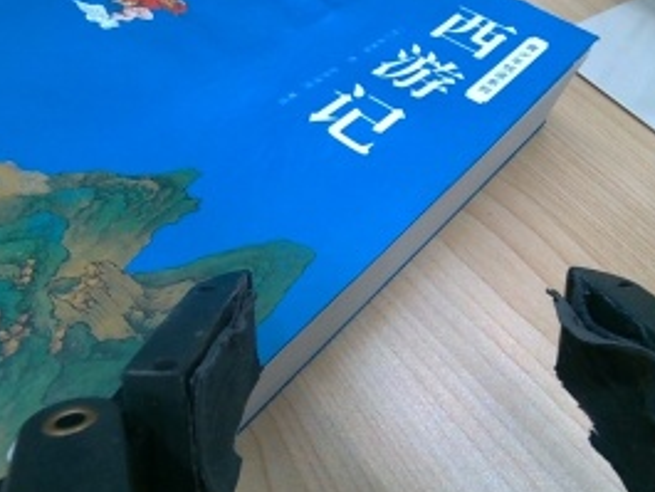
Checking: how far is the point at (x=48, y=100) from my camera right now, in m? It's roughly 0.155 meters from the lens.
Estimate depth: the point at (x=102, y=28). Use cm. 17.6 centimeters.
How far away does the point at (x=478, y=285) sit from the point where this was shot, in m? The point at (x=478, y=285) sits about 0.175 meters away.
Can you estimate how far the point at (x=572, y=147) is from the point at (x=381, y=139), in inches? Approximately 4.3 inches.
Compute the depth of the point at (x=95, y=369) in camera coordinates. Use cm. Approximately 11.1 centimeters.
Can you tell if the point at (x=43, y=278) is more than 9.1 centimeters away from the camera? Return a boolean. True
